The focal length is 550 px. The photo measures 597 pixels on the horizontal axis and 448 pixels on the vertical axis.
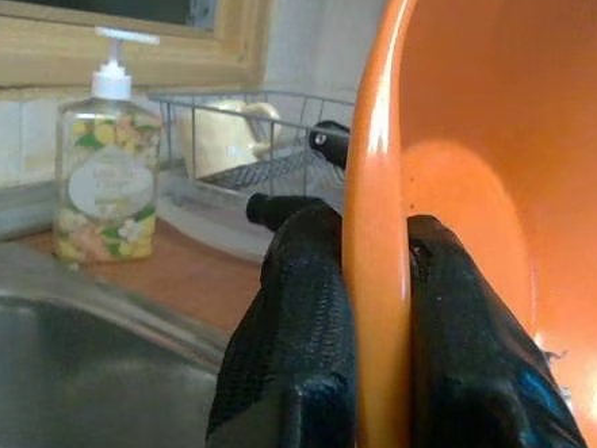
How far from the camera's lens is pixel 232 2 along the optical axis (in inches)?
29.71

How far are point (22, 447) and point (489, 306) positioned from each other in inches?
16.90

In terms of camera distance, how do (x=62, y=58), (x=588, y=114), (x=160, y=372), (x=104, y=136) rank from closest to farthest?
(x=588, y=114) → (x=160, y=372) → (x=104, y=136) → (x=62, y=58)

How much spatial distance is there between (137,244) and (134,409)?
0.14 meters

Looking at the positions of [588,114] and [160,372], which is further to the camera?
[160,372]

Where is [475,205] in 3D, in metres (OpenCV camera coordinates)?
(0.056, -0.006, 0.170)

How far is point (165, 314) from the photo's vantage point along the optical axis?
14.99 inches

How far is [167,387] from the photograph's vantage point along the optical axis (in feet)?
1.16

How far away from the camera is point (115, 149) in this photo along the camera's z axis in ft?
1.37

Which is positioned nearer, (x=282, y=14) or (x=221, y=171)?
(x=221, y=171)

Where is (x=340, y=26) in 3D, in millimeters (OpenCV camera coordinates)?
(71, -331, 894)

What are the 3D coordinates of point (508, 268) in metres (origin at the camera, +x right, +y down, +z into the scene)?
(0.070, 0.015, 0.180)

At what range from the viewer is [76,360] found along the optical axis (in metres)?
0.38

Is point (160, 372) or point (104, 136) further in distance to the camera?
point (104, 136)

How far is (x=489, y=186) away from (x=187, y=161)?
447 millimetres

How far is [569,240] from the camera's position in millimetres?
192

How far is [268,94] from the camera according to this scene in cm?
81.6

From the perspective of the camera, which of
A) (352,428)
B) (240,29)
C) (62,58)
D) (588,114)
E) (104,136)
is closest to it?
(352,428)

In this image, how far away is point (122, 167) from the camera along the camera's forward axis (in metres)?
0.42

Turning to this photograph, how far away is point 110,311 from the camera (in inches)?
14.67

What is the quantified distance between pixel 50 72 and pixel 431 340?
0.52 metres

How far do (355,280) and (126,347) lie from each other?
1.068 ft
